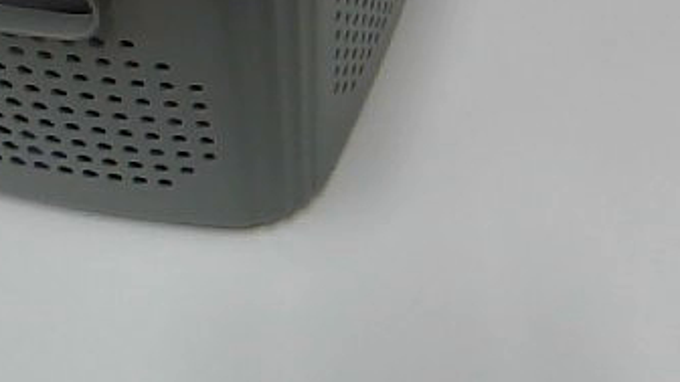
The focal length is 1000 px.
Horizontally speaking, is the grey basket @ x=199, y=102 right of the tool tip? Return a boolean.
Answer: false
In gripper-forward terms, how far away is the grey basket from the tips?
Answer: approximately 22.7 centimetres
